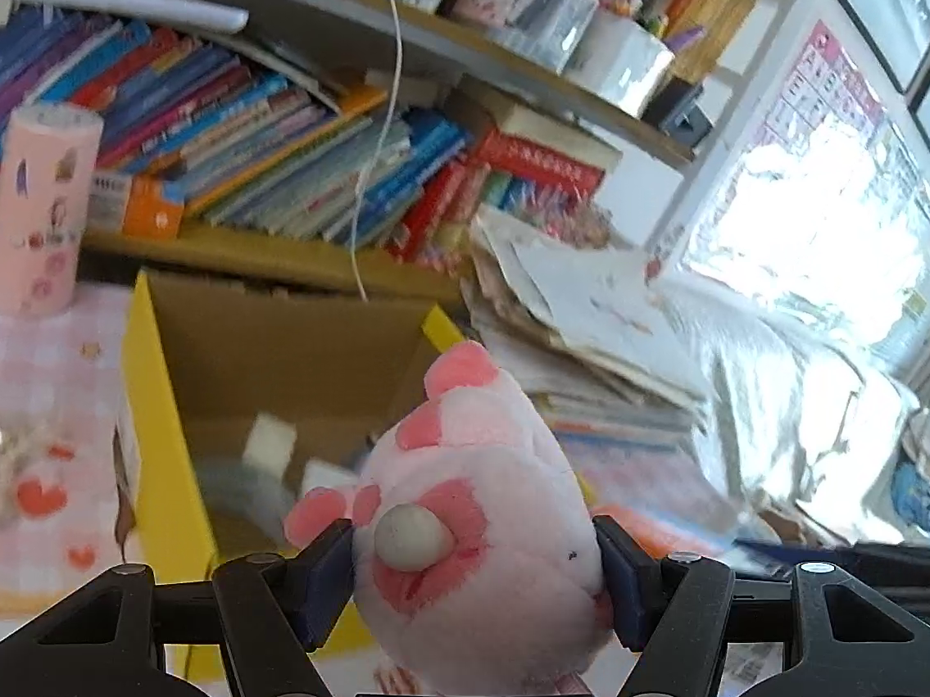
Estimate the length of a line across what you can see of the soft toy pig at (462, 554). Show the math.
Actual size ≈ 5.4 cm
Opposite edges: (362, 616), (578, 483)
Size in pixels = √((578 - 362)² + (616 - 483)²) = 254 px
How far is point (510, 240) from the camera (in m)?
0.72
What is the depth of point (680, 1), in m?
0.65
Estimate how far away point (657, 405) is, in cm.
67.3
